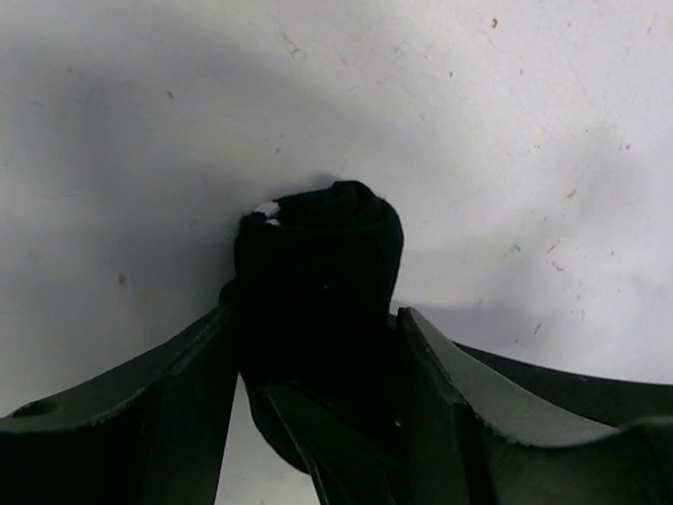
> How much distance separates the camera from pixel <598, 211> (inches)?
The camera is 10.5 inches from pixel <598, 211>.
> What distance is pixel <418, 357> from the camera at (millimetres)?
It's 113 millimetres away.
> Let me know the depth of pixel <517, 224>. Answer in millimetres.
Around 232 millimetres.
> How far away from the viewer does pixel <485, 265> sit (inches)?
That's 9.1 inches.
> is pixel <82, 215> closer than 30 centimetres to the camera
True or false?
True
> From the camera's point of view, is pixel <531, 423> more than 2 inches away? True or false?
True
